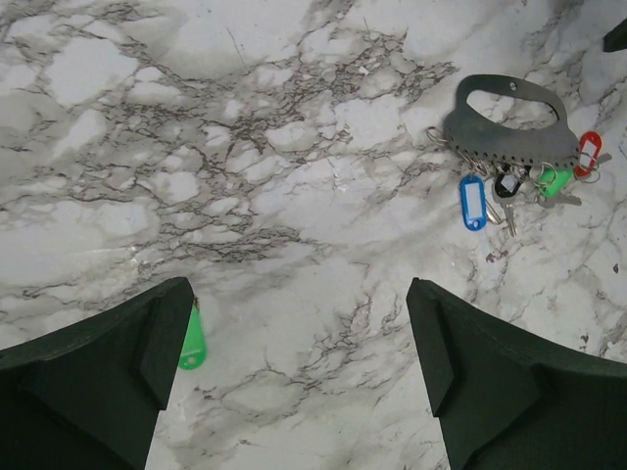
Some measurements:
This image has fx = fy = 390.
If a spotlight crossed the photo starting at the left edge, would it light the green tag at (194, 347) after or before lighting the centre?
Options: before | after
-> before
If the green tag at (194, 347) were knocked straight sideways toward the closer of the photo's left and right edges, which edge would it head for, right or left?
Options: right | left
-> left
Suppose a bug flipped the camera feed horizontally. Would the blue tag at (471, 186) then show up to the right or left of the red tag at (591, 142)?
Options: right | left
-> right
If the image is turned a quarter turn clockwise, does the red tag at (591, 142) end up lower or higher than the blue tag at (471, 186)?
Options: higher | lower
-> lower
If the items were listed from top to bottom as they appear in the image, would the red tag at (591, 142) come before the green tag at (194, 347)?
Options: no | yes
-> yes
